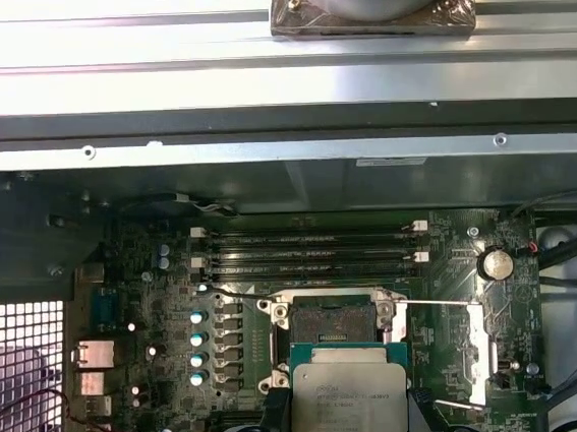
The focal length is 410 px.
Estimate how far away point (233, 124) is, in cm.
13.4
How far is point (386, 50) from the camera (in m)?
0.32
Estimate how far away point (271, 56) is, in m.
0.32
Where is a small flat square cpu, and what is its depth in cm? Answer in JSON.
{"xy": [349, 422], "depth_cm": 15.0}
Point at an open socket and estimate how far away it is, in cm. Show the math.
Pixel: (331, 323)
Endpoints: (288, 320), (376, 318)
Apparent size = √((376 − 288)² + (320 − 318)²) = 88 px
Actual size ≈ 5.9 cm
Depth = focal length × actual size ÷ apparent size = 410 × 5.9 ÷ 88 = 27.5 cm
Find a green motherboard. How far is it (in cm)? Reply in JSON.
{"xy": [153, 335], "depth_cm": 27.8}
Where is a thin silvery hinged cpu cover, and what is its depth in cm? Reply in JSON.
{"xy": [480, 351], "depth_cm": 22.8}
